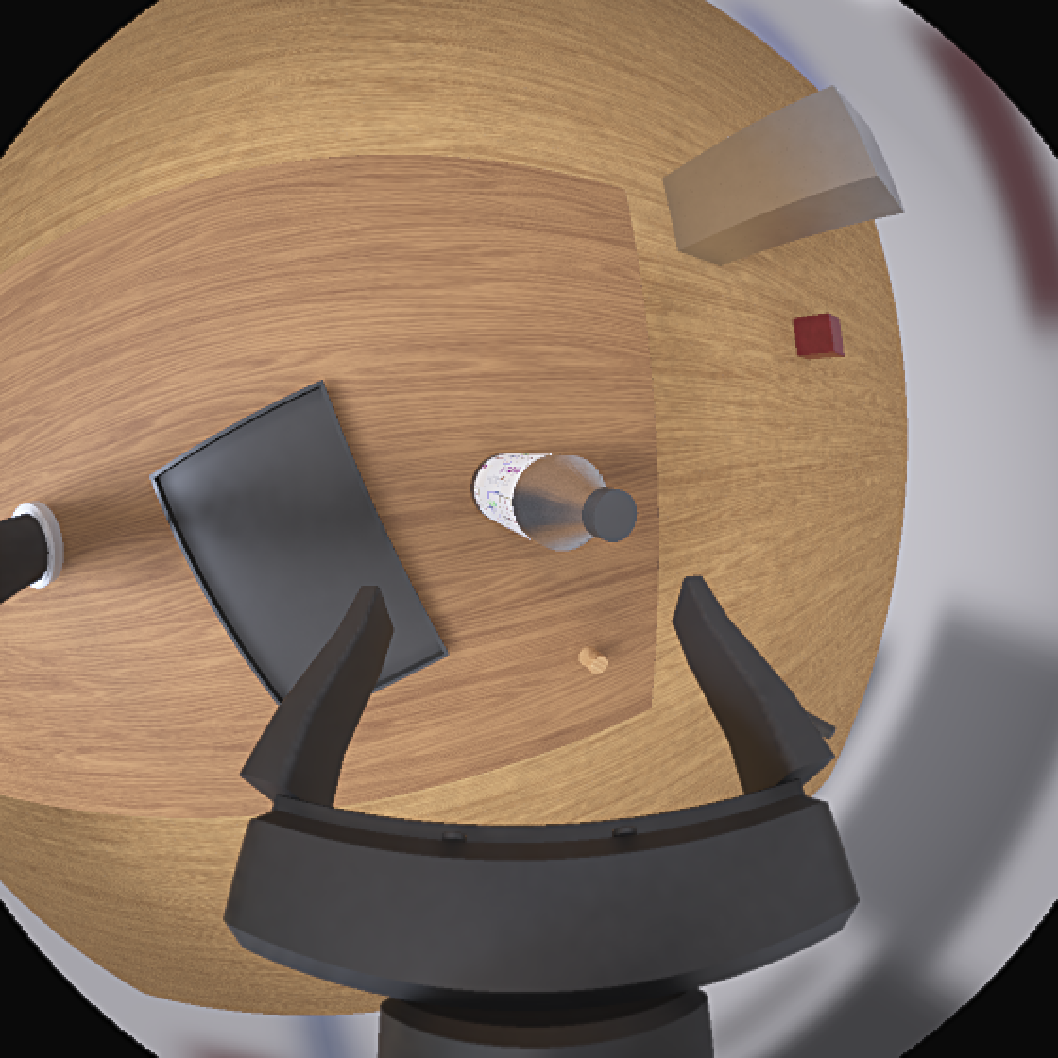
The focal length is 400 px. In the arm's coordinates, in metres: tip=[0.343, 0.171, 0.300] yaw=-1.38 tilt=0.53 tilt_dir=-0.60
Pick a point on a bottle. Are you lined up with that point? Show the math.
Bottle: pixel (552, 499)
Going straight down, the gripper lands at: (424, 510)
Error right in the picture ≈ 0.057 m
Error up in the picture ≈ 0.023 m
Picture right, in the arm's axes = (cos(yaw), sin(yaw)) = (cos(-1.38), sin(-1.38)) = (0.190, -0.982)
Picture up, in the arm's axes = (-sin(yaw), cos(yaw)) = (0.982, 0.190)
Move = error right · picture right + error up · picture up = 0.057 · (0.190, -0.982) + 0.023 · (0.982, 0.190) = (0.033, -0.052) m
New position = tip + move = (0.343, 0.171) + (0.033, -0.052) = (0.376, 0.119) m
Length of the move = √(0.033² + (-0.052)²) = 0.062 m
Lined up (within 0.02 m)? 0.062 ≥ 0.02, so no
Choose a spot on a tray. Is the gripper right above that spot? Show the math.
Tray: pixel (290, 541)
Going straight down, the gripper lands at: (424, 510)
Error right in the picture ≈ -0.131 m
Error up in the picture ≈ -0.013 m
Picture right, in the arm's axes = (cos(yaw), sin(yaw)) = (cos(-1.38), sin(-1.38)) = (0.190, -0.982)
Picture up, in the arm's axes = (-sin(yaw), cos(yaw)) = (0.982, 0.190)
Move = error right · picture right + error up · picture up = -0.131 · (0.190, -0.982) + (-0.013) · (0.982, 0.190) = (-0.038, 0.126) m
New position = tip + move = (0.343, 0.171) + (-0.038, 0.126) = (0.305, 0.297) m
Length of the move = √((-0.038)² + 0.126²) = 0.132 m
Lined up (within 0.02 m)? 0.132 ≥ 0.02, so no
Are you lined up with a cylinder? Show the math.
Cylinder: pixel (594, 660)
Going straight down, the gripper lands at: (424, 510)
Error right in the picture ≈ 0.169 m
Error up in the picture ≈ -0.186 m
Picture right, in the arm's axes = (cos(yaw), sin(yaw)) = (cos(-1.38), sin(-1.38)) = (0.190, -0.982)
Picture up, in the arm's axes = (-sin(yaw), cos(yaw)) = (0.982, 0.190)
Move = error right · picture right + error up · picture up = 0.169 · (0.190, -0.982) + (-0.186) · (0.982, 0.190) = (-0.151, -0.201) m
New position = tip + move = (0.343, 0.171) + (-0.151, -0.201) = (0.192, -0.030) m
Length of the move = √((-0.151)² + (-0.201)²) = 0.251 m
Lined up (within 0.02 m)? 0.251 ≥ 0.02, so no
